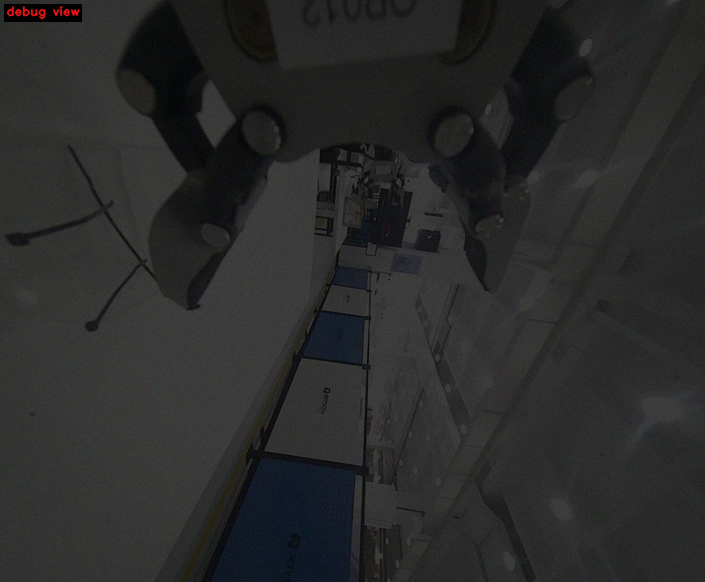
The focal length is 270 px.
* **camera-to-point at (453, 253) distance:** 6.01 m.
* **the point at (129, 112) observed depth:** 0.18 m.
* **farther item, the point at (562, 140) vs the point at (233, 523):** The point at (562, 140).
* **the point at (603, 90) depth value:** 4.91 m.
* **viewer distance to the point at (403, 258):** 6.13 m.
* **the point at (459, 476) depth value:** 7.78 m.
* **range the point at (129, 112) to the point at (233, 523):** 2.60 m.
